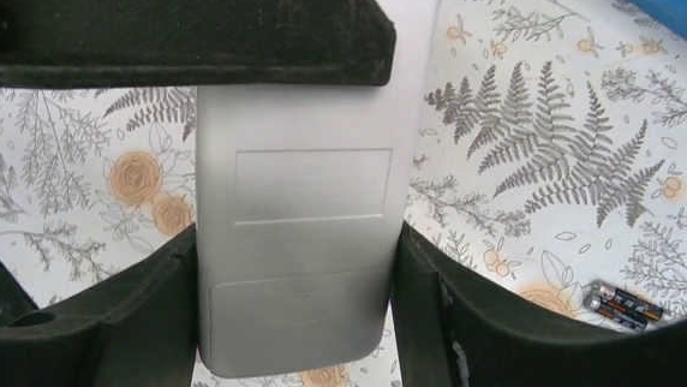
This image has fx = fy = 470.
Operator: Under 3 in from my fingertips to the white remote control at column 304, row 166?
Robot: Yes.
